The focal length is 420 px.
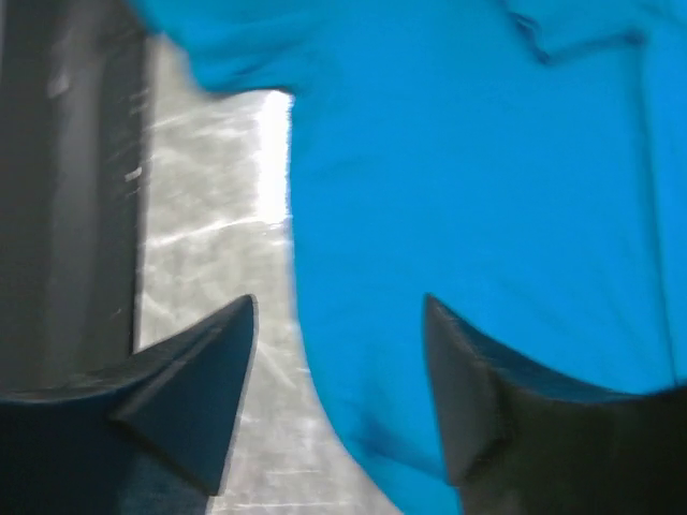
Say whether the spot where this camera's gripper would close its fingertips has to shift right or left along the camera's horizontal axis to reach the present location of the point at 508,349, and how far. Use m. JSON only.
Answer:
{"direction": "right", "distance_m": 0.041}

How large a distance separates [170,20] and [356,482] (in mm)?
369

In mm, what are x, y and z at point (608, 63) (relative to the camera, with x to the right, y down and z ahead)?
(185, -138, 301)

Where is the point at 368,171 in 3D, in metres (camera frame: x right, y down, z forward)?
(0.012, -0.061, 0.308)

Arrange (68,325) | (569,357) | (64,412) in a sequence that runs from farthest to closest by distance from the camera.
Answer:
(68,325) > (569,357) > (64,412)

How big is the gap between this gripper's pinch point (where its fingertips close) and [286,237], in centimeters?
16.9

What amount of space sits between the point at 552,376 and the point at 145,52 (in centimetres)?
36.5

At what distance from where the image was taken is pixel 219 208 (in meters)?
0.315

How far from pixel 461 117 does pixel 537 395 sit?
275 millimetres

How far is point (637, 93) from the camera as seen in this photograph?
0.299m

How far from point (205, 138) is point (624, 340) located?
33.5cm

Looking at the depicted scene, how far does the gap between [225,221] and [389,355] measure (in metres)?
0.155

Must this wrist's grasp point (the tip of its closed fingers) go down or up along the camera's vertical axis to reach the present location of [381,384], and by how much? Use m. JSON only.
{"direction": "down", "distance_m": 0.073}

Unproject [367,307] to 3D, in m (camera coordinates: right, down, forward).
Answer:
(0.011, 0.037, 0.302)

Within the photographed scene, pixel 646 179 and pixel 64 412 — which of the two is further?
pixel 646 179

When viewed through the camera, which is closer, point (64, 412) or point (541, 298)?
point (64, 412)

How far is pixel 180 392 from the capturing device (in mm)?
88

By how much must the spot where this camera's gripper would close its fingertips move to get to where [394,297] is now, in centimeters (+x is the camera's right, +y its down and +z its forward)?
(3.6, 1.2, 15.2)

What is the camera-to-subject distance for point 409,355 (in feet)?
0.978

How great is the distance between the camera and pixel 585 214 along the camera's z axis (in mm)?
296

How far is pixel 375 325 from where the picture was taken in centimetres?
30.1

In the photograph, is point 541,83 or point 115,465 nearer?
point 115,465

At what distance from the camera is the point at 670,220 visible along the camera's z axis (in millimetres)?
289

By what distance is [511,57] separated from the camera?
1.007ft

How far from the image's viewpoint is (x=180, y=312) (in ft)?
1.020

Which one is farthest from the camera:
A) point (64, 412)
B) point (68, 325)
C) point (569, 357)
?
point (68, 325)

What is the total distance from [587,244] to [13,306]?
0.424 meters
